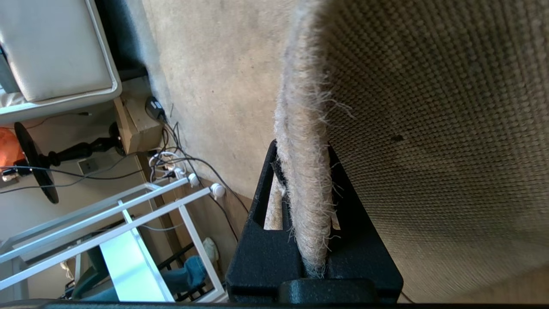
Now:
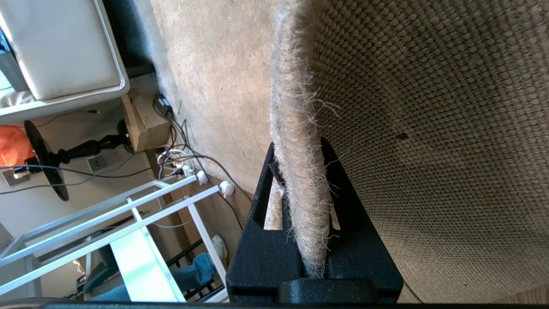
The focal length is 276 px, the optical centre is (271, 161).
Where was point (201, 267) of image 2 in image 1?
[192, 269]
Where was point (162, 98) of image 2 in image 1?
[154, 101]
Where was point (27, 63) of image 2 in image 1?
[17, 64]
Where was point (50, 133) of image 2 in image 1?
[41, 135]
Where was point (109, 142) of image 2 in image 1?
[100, 145]
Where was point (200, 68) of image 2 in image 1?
[191, 72]
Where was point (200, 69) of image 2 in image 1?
[192, 72]
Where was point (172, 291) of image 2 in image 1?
[162, 295]
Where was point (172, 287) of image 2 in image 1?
[162, 290]
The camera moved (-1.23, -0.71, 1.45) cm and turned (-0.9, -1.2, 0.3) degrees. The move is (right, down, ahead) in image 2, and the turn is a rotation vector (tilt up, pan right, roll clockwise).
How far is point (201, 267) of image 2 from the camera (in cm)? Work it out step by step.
In image 1: (192, 269)
Lens distortion: small
Without the rotation = (192, 269) rotated by (0.9, 1.2, -0.3) degrees = (199, 264)
Parallax in y = 264 − 267 = -3 px, too small to triangulate
Estimated depth ≈ 133.7 cm
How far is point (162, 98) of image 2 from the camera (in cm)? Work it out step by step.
In image 1: (154, 101)
Lens distortion: small
Without the rotation = (154, 101) rotated by (0.9, 1.2, -0.3) degrees = (160, 98)
Parallax in x = 160 − 162 = -2 px, too small to triangulate
Estimated depth ≈ 124.3 cm
